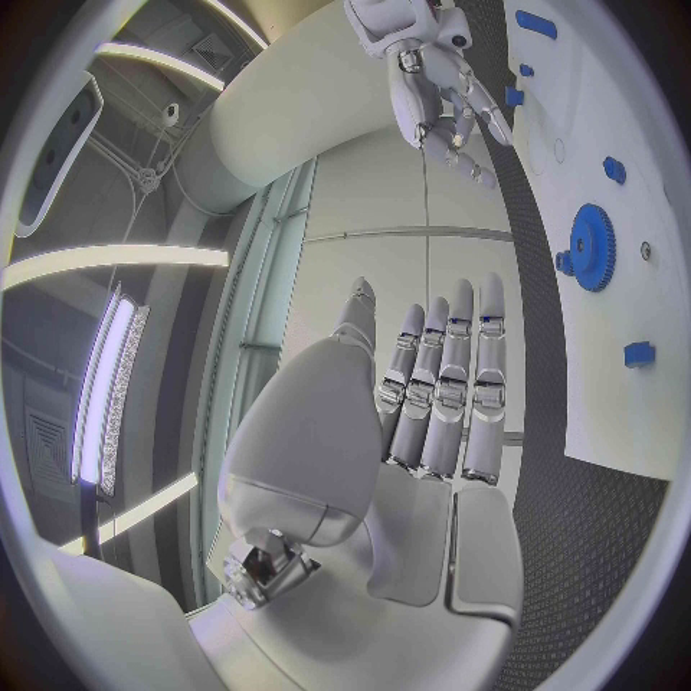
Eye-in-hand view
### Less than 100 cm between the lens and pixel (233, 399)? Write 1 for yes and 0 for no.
0

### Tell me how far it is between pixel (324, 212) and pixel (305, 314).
About 60.1 cm

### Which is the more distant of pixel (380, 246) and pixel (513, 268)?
Pixel (380, 246)

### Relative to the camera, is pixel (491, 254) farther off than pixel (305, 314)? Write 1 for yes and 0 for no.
0

